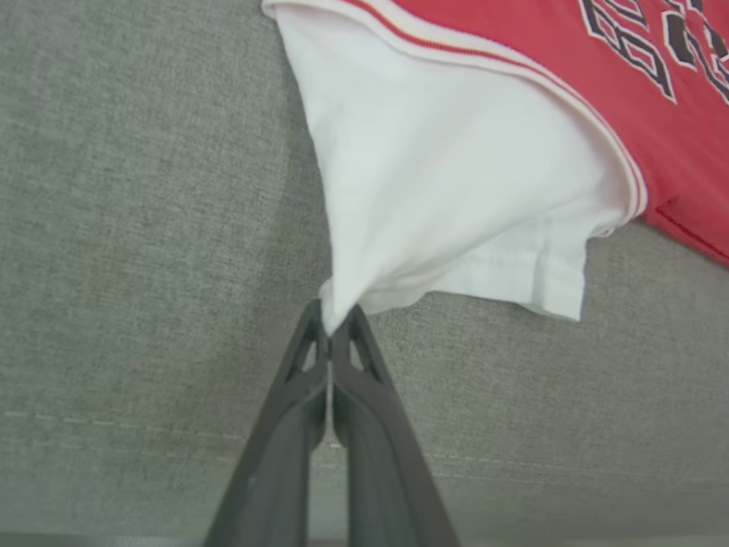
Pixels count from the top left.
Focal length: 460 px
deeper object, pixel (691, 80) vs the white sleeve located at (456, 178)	pixel (691, 80)
